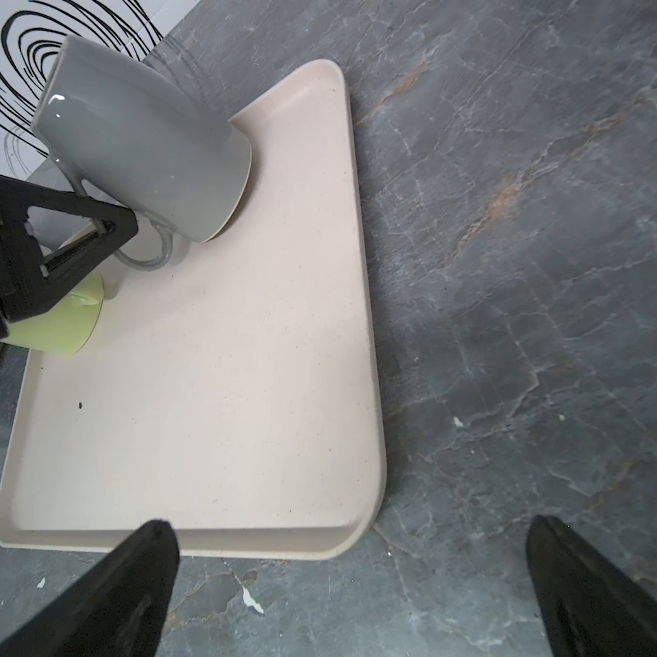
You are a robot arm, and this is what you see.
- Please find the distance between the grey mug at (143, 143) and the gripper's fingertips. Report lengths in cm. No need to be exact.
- 22 cm
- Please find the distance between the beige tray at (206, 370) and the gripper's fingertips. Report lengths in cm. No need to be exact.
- 17 cm
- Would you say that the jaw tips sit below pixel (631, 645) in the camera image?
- no
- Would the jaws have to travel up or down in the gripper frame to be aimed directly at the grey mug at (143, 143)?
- up
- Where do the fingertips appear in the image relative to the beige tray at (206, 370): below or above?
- below
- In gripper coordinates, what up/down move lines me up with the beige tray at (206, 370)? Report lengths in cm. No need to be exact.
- down by 4 cm
